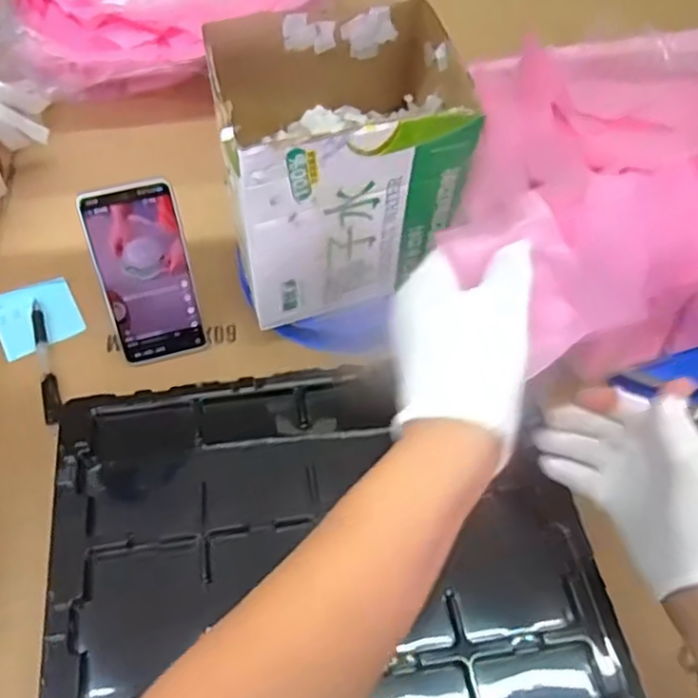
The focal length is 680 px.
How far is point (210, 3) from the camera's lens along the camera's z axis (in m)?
0.80

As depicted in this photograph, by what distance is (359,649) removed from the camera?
0.31 metres

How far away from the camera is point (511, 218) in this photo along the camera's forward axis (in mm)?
365

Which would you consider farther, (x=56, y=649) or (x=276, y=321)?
(x=276, y=321)

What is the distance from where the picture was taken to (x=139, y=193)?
545mm

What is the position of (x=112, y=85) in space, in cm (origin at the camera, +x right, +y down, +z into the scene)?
(-28.8, -32.2, 79.9)

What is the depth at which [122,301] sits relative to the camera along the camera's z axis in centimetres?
58.7

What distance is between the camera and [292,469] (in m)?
0.52

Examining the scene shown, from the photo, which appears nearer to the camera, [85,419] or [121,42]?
[85,419]

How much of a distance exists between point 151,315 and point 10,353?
145 millimetres

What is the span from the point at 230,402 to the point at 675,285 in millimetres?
342

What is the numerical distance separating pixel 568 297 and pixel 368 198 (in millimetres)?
206

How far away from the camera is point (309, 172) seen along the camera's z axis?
0.46 m

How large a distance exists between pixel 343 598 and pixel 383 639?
27 mm

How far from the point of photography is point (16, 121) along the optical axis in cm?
71.4

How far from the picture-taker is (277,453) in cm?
52.2

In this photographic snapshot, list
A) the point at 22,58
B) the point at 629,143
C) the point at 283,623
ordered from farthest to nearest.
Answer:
the point at 22,58 → the point at 629,143 → the point at 283,623

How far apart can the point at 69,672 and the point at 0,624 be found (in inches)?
4.16

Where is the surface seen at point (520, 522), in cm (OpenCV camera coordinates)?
(14.0, 14.1, 56.8)

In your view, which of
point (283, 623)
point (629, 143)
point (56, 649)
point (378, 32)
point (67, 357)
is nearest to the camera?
point (283, 623)

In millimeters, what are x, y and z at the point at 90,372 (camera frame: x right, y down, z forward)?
(-237, 21, 612)

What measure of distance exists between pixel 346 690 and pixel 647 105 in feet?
1.59

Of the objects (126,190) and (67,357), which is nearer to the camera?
(126,190)
